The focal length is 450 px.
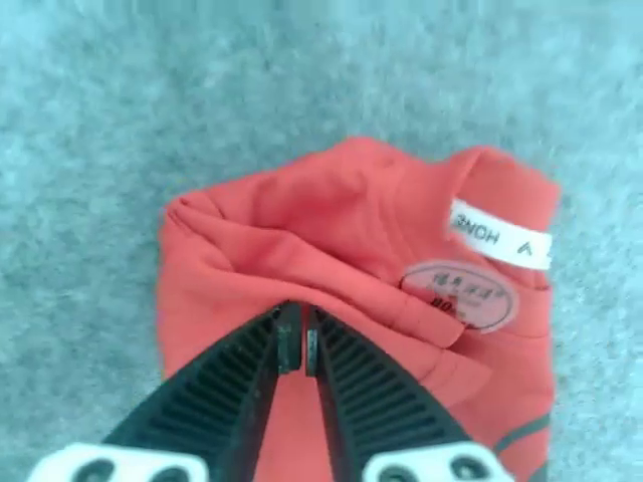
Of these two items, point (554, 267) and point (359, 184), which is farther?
point (554, 267)

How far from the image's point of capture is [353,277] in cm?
13.1

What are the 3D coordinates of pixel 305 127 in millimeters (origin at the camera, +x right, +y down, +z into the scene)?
(-7, -33, 130)

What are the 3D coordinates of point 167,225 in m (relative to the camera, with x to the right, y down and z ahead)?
(-0.046, -0.005, 0.126)

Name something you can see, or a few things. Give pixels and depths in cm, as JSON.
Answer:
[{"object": "white neck label", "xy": [499, 236], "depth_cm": 13.2}, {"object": "red shirt", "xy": [302, 231], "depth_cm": 12.9}]

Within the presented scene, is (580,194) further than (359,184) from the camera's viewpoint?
Yes

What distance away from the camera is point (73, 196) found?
0.407 feet

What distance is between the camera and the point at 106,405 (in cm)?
13.9

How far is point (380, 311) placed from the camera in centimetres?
13.5

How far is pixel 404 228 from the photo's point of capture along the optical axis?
0.129 metres

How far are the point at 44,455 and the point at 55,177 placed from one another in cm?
8.6

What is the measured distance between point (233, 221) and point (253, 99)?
0.112 ft

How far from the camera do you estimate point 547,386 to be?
0.148 meters

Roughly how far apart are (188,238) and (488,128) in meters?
0.095

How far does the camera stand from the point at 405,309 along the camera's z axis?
0.136 metres

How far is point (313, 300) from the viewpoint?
0.426ft

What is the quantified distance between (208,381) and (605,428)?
0.514 ft
